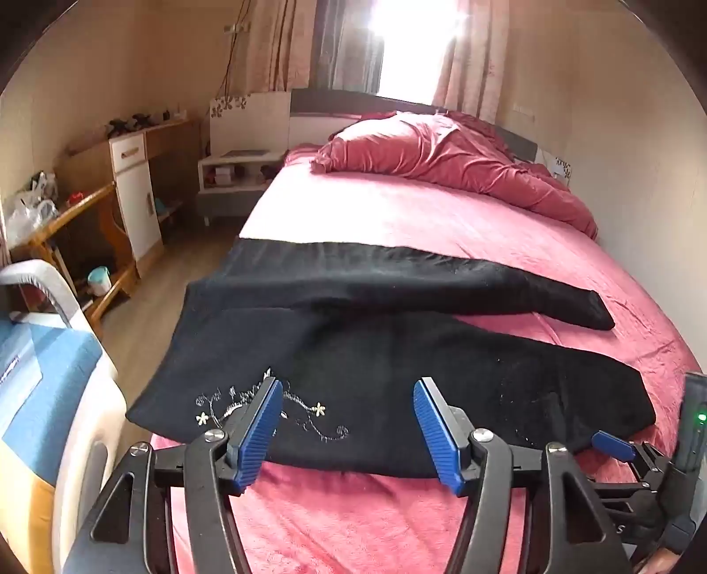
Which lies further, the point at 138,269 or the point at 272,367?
the point at 138,269

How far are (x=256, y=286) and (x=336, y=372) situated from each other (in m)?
0.165

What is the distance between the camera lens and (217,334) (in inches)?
12.00

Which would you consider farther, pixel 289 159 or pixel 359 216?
pixel 289 159

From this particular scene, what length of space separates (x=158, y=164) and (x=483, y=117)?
7.786 feet

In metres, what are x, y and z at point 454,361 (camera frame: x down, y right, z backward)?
(0.065, 0.129, -0.308)

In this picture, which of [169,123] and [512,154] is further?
[512,154]

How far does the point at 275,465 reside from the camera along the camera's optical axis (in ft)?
0.672

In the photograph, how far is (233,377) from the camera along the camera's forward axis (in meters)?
0.261

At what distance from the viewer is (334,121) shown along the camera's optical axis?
1407 millimetres

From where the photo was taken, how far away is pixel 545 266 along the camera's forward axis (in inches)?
22.57

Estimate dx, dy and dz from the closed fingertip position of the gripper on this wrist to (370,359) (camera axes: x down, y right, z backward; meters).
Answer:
(0.023, 0.025, -0.168)

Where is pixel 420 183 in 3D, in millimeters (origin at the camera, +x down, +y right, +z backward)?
(-496, 286, -976)

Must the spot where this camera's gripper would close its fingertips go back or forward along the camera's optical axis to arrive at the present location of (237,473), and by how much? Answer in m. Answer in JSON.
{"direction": "back", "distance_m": 0.068}

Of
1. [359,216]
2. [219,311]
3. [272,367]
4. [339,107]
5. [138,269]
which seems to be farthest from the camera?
[339,107]

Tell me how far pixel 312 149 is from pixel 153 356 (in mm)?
1341

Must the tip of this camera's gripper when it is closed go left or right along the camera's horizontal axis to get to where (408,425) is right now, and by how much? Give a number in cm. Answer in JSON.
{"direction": "right", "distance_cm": 6.0}

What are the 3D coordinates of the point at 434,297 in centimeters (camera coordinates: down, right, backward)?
(-1.5, 12.0, -36.3)

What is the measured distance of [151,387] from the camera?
0.249 m

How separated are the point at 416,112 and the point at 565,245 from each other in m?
1.270

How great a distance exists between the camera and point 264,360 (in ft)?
0.913

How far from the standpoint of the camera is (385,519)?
17.6 centimetres

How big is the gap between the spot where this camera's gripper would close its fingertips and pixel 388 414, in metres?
0.148

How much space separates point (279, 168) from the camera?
57.74 inches

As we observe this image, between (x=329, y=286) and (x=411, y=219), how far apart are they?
40.5 centimetres

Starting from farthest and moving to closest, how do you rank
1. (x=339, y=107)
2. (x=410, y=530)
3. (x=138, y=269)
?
(x=339, y=107) > (x=138, y=269) > (x=410, y=530)

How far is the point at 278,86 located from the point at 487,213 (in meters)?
1.470
